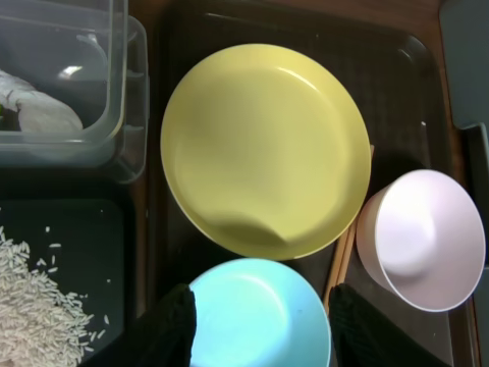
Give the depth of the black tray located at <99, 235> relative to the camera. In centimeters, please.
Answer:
approximately 24.6 cm
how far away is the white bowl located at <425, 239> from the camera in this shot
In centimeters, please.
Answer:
approximately 31.7 cm
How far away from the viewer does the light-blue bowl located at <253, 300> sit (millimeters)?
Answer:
approximately 267 mm
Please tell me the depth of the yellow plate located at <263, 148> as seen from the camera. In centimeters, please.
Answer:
approximately 29.2 cm
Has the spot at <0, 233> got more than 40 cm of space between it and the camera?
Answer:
no
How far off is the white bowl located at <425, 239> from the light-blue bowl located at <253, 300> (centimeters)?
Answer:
approximately 18.3 cm
